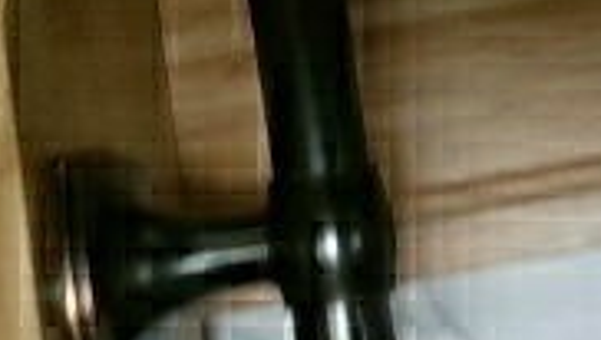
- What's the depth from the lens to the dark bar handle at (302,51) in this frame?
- approx. 23 cm
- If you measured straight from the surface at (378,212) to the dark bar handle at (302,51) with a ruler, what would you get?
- approx. 4 cm
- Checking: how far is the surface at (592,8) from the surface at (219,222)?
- approx. 12 cm
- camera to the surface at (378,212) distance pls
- approx. 23 cm
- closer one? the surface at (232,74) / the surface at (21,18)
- the surface at (21,18)
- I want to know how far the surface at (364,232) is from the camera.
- approx. 23 cm
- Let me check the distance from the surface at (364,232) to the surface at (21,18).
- approx. 8 cm
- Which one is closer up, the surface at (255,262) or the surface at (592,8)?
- the surface at (255,262)
